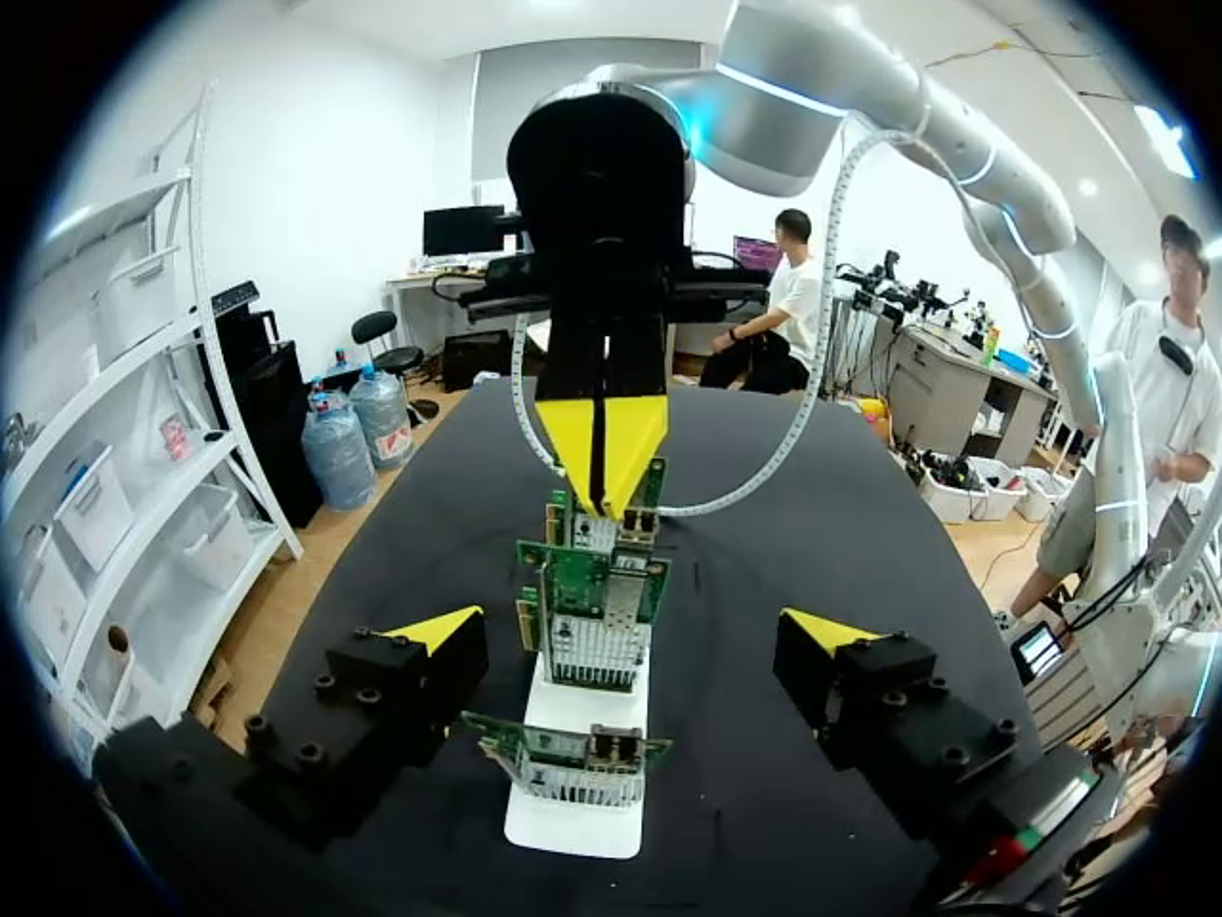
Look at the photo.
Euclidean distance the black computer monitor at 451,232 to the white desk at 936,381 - 310.7 cm
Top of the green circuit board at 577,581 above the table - 14.6 cm
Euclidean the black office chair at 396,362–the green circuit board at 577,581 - 211.8 cm
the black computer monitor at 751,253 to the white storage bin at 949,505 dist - 191.8 cm
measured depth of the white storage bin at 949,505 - 143.7 cm
